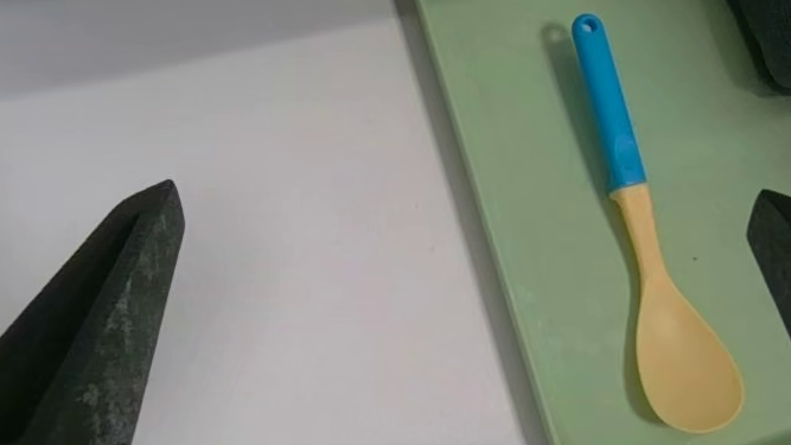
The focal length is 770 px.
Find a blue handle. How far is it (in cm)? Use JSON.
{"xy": [598, 64], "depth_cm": 32.4}
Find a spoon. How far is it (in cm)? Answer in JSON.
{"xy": [687, 369], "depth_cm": 30.9}
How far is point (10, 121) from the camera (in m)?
0.31
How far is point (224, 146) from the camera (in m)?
0.32
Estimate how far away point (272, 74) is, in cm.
32.8
